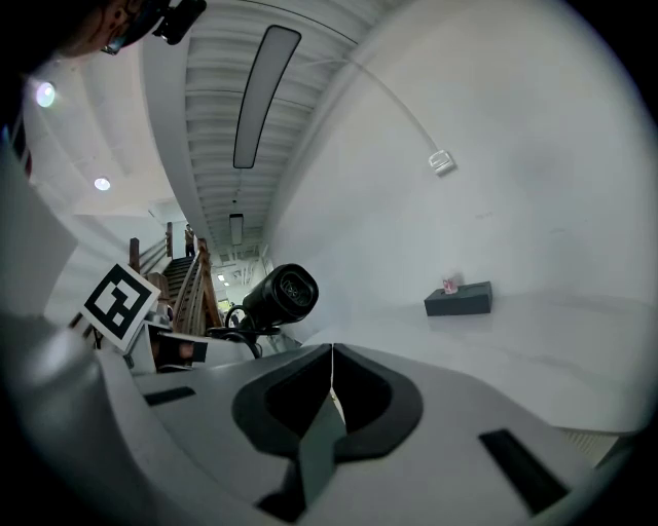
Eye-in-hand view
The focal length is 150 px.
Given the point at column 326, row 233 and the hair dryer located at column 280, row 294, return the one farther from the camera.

The point at column 326, row 233

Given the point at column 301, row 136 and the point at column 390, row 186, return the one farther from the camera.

The point at column 301, row 136

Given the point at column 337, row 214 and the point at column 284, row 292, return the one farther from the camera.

The point at column 337, row 214

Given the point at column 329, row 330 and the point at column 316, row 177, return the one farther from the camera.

The point at column 316, row 177

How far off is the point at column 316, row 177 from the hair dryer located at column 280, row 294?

Around 130.9 cm

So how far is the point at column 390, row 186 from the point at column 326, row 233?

Around 64.5 cm

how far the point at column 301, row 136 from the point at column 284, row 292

Around 174.8 cm

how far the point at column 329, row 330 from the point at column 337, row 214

Around 78.3 cm

